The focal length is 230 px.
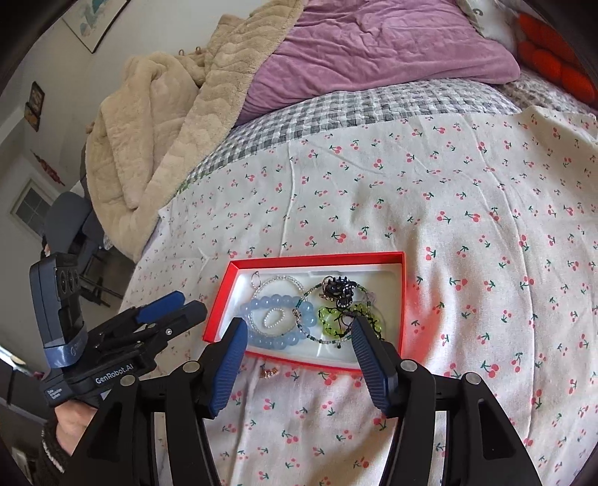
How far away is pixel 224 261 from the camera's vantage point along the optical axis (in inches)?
12.60

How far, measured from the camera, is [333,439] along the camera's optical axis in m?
0.158

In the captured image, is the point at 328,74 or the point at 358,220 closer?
the point at 358,220

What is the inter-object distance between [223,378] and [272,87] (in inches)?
23.98

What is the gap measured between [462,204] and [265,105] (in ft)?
1.713

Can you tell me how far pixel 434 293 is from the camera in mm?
183

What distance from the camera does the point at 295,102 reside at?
18.50 inches

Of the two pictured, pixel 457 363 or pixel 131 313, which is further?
pixel 131 313

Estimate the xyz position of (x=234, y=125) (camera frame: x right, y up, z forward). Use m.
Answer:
(-0.189, 0.399, 0.563)

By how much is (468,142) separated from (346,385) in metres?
0.334

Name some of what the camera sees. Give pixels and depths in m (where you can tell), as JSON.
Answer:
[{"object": "dark clip", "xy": [336, 289], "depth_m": 0.186}, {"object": "blue bead bracelet", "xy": [276, 319]}]

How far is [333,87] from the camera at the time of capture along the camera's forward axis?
1.353 ft

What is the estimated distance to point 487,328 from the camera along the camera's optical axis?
0.473 ft

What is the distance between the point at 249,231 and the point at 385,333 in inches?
9.55

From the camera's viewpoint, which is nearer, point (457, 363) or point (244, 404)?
point (457, 363)

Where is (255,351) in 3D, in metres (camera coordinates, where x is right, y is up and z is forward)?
(-0.040, -0.078, 0.191)

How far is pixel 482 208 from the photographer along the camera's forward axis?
0.186 meters

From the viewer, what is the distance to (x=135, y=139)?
1.719 ft
